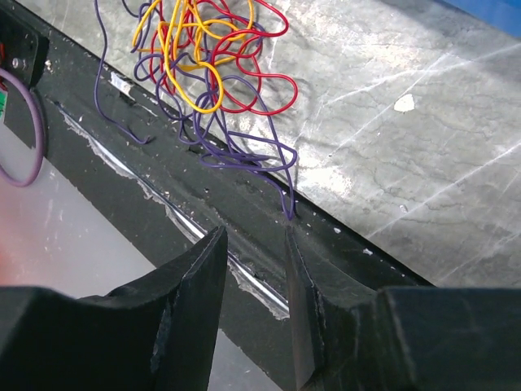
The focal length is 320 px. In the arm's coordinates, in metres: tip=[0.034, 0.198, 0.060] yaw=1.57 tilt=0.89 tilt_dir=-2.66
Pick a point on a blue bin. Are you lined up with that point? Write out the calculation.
Blue bin: pixel (501, 14)
Where the gripper would land if lowered vertically: (304, 214)
Gap right in the picture ~ 0.090 m
Gap up in the picture ~ 0.086 m
Picture right, in the arm's axes = (cos(yaw), sin(yaw)) = (cos(1.57), sin(1.57)) = (0.001, 1.000)
Picture up, in the arm's axes = (-sin(yaw), cos(yaw)) = (-1.000, 0.001)
Move = gap right * picture right + gap up * picture up = 0.090 * (0.001, 1.000) + 0.086 * (-1.000, 0.001) = (-0.086, 0.090) m
New position = tip + move = (0.034, 0.198) + (-0.086, 0.090) = (-0.052, 0.288) m
Distance to move = sqrt((-0.086)**2 + 0.090**2) = 0.124 m
Lined up (within 0.02 m)? 0.124 >= 0.02, so no
